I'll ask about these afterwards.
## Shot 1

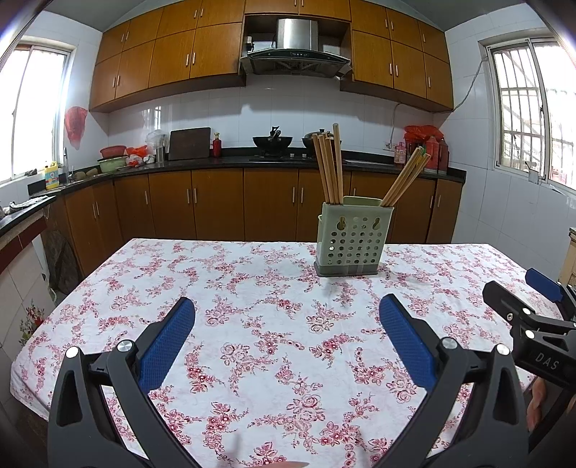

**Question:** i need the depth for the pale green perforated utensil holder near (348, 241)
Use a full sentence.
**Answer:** The picture puts the pale green perforated utensil holder near (348, 241) at a depth of 391 millimeters.

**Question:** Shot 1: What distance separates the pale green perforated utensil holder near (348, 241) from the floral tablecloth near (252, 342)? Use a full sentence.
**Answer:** Taking depth into account, the pale green perforated utensil holder near (348, 241) and the floral tablecloth near (252, 342) are 240 millimeters apart.

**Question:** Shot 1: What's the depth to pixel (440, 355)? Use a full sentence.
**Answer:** From the look of it, pixel (440, 355) is 57 millimeters from the camera.

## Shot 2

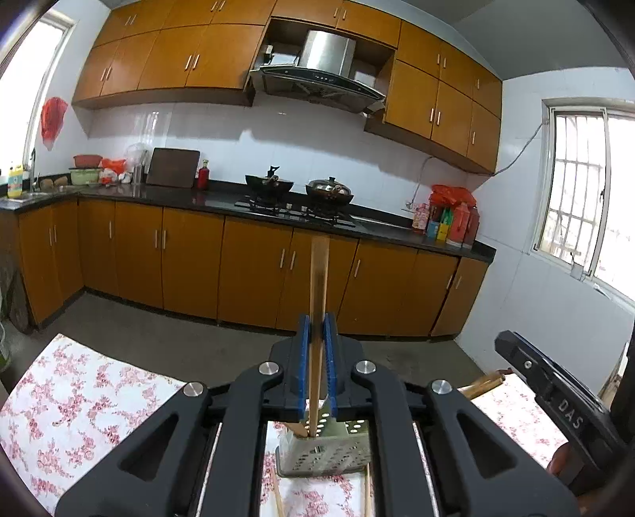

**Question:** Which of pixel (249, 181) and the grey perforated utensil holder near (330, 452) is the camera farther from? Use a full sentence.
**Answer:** In terms of distance to the camera, between pixel (249, 181) and the grey perforated utensil holder near (330, 452) the larger belongs to pixel (249, 181).

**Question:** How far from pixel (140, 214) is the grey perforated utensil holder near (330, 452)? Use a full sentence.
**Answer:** The distance from the grey perforated utensil holder near (330, 452) to pixel (140, 214) is 1459 millimeters.

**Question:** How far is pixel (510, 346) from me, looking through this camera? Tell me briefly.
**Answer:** Pixel (510, 346) lies at roughly 132 millimeters from the camera.

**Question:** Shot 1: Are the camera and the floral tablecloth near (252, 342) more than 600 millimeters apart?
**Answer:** No

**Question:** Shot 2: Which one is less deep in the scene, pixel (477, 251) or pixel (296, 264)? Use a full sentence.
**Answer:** Comparing how far pixel (477, 251) and pixel (296, 264) are from the camera, the nearer is pixel (296, 264).

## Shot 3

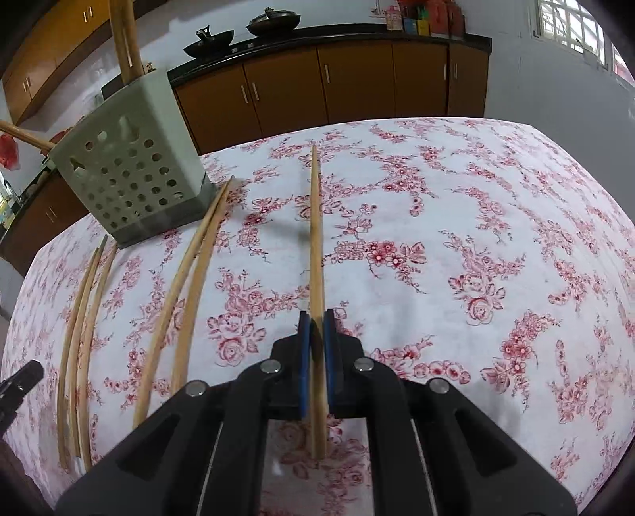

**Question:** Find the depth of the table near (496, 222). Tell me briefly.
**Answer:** The scene depth at the table near (496, 222) is 156 millimeters.

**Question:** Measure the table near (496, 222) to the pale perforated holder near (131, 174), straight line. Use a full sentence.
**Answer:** The real-world distance between the table near (496, 222) and the pale perforated holder near (131, 174) is approximately 308 millimeters.

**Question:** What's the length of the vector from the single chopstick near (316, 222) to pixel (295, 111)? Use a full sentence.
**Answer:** The estimated distance from pixel (295, 111) to the single chopstick near (316, 222) is 1247 millimeters.

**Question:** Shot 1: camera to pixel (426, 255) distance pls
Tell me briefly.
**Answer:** Pixel (426, 255) lies at roughly 513 millimeters from the camera.

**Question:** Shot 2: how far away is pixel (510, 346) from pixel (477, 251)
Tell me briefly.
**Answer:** From pixel (477, 251) to pixel (510, 346) it is 1955 millimeters.

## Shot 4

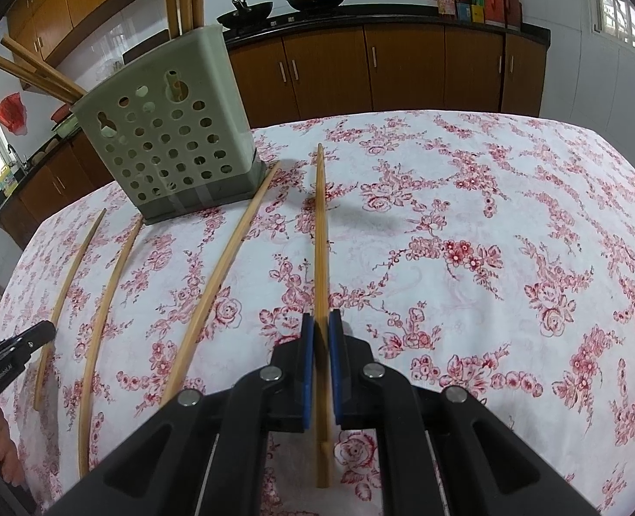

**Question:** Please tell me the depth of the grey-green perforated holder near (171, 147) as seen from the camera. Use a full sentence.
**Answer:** The depth of the grey-green perforated holder near (171, 147) is 169 millimeters.

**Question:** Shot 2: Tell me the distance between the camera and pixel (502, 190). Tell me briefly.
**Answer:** The distance from the camera to pixel (502, 190) is 1512 millimeters.

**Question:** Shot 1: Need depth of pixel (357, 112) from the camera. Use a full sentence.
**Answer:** Seen from the camera, pixel (357, 112) lies at a depth of 1824 millimeters.

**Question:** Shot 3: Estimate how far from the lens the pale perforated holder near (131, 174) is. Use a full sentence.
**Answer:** The pale perforated holder near (131, 174) appears at a camera distance of 155 millimeters.

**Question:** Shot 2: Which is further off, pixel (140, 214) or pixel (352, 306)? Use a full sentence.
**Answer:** As for pixel (140, 214) and pixel (352, 306), the farther away is pixel (352, 306).

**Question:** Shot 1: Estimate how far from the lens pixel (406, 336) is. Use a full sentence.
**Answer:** From where the picture was taken, pixel (406, 336) is about 76 millimeters away.

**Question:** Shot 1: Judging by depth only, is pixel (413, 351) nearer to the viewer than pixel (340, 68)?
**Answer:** Yes

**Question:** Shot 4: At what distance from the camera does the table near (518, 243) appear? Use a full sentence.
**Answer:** Seen from the camera, the table near (518, 243) lies at a depth of 139 millimeters.

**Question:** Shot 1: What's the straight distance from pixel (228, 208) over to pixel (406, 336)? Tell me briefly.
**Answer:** The distance from pixel (228, 208) to pixel (406, 336) is 1554 millimeters.

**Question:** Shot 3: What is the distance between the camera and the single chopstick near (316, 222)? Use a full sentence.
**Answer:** Along the camera's viewing axis, the single chopstick near (316, 222) is 179 millimeters out.

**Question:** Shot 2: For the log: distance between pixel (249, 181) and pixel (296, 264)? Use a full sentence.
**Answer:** Measured point to point, pixel (249, 181) and pixel (296, 264) are 587 millimeters apart.

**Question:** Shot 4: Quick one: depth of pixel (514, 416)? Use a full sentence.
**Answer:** The estimated depth of pixel (514, 416) from the camera is 80 millimeters.

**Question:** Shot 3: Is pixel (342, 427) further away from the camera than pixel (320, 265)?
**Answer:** No

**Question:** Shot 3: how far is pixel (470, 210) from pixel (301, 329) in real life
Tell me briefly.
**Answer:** The distance of pixel (301, 329) from pixel (470, 210) is about 164 millimeters.

